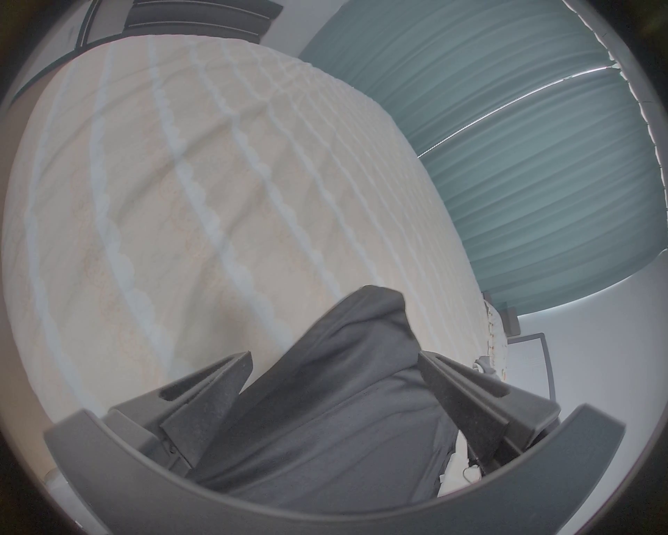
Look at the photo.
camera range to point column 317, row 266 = 7.4 inches
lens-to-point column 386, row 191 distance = 14.7 inches
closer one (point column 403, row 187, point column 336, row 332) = point column 336, row 332
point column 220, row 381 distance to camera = 2.4 inches
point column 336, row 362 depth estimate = 6.5 inches
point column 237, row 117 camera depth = 6.6 inches
